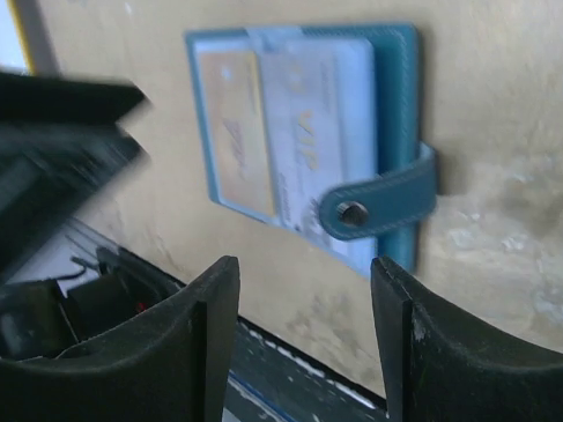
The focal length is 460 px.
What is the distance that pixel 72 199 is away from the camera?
0.166 metres

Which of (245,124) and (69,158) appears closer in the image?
(69,158)

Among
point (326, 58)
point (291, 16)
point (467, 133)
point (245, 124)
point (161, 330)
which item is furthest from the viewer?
point (245, 124)

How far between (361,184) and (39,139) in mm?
108

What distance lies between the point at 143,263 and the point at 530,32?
1.434 ft

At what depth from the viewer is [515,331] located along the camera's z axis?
160 mm

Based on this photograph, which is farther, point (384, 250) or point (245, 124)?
point (245, 124)

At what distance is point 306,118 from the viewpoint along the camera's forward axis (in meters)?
0.198

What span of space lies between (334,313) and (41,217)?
0.151 m

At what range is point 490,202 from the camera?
0.152 m

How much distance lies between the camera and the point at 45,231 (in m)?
0.168

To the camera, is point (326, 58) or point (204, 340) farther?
point (326, 58)

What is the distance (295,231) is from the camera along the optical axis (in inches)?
9.21

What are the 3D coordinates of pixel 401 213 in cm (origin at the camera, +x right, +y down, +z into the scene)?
(4.2, 0.1, 15.6)

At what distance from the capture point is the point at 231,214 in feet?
0.991

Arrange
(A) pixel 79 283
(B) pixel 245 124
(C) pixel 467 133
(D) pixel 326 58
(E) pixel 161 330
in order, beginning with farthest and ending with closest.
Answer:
(A) pixel 79 283 > (B) pixel 245 124 > (D) pixel 326 58 > (C) pixel 467 133 > (E) pixel 161 330

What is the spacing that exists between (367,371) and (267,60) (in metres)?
0.167

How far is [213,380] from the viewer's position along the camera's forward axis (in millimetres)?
108

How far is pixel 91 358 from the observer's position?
6.7 centimetres

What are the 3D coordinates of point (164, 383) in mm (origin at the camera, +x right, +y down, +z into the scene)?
(-19, 28, 74)

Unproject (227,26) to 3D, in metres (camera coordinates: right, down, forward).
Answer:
(-0.028, -0.096, 0.238)

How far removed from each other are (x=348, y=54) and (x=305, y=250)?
115mm
